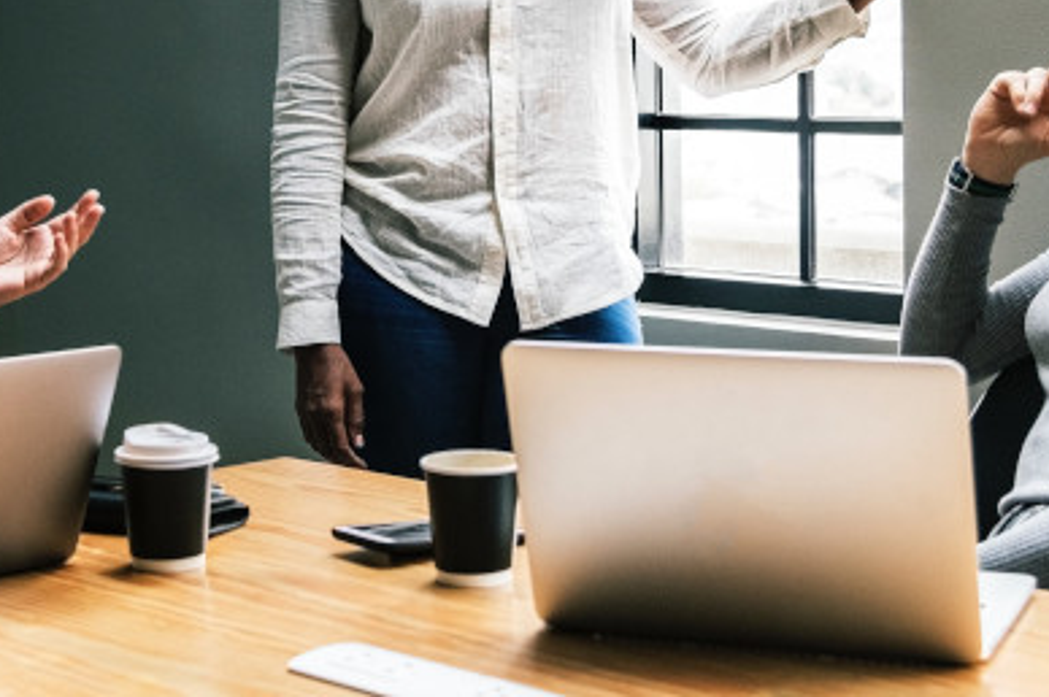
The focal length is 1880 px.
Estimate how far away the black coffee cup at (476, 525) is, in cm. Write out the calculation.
Edge pixels: (470, 449), (470, 587)
Physical size ≈ 11.0 cm
Apparent size = 587 − 449 = 138 px
Depth = focal length × physical size ÷ apparent size = 1880 × 11.0 ÷ 138 = 149.9 cm
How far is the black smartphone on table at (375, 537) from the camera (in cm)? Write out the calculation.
Edge pixels: (331, 534), (431, 530)
Physical size ≈ 8.6 cm
Apparent size = √((431 − 331)² + (534 − 530)²) = 100 px
Depth = focal length × physical size ÷ apparent size = 1880 × 8.6 ÷ 100 = 161.7 cm
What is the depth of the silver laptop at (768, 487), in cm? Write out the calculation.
Edge pixels: (528, 556), (1034, 579)
Physical size ≈ 34.2 cm
Apparent size = √((1034 − 528)² + (579 − 556)²) = 507 px
Depth = focal length × physical size ÷ apparent size = 1880 × 34.2 ÷ 507 = 126.8 cm
